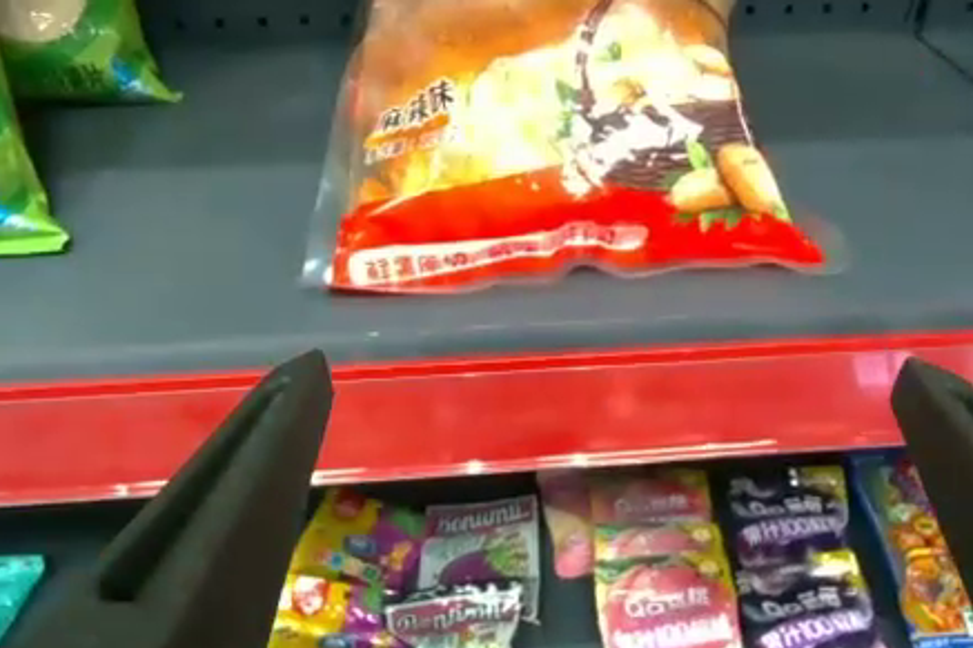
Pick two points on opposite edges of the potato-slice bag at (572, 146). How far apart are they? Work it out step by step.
True size ≈ 15.7 cm
Endpoints: (330, 146), (758, 146)
Size in the image = 758 - 330 = 428 px
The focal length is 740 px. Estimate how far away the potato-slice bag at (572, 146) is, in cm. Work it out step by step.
Distance = focal length × true size / size in the image = 740 × 15.7 / 428 = 27.1 cm
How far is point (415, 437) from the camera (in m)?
0.242
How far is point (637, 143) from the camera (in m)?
0.249
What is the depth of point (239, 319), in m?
0.252
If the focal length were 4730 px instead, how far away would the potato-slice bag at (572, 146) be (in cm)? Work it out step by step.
Distance = focal length × true size / size in the image = 4730 × 15.7 / 428 = 173.5 cm
